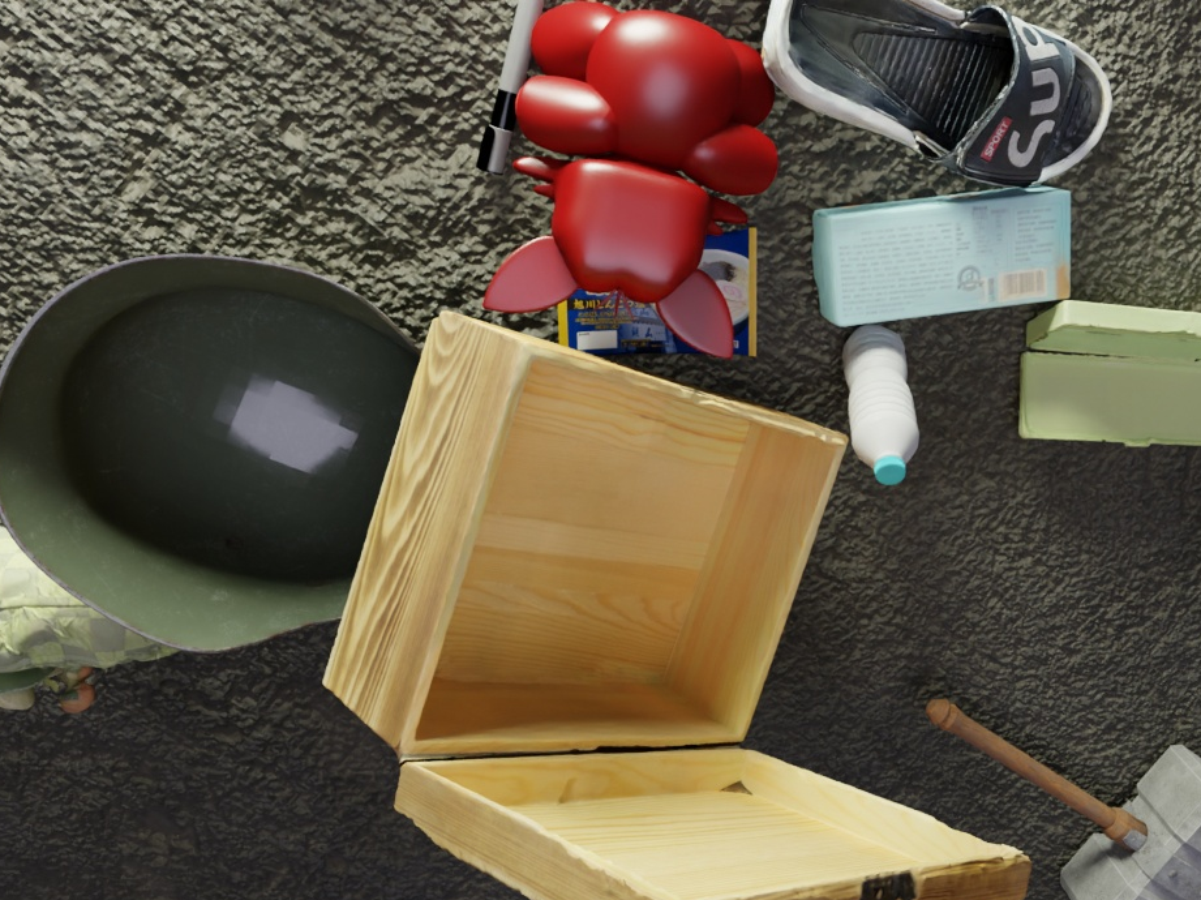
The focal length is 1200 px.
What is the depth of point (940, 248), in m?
0.80
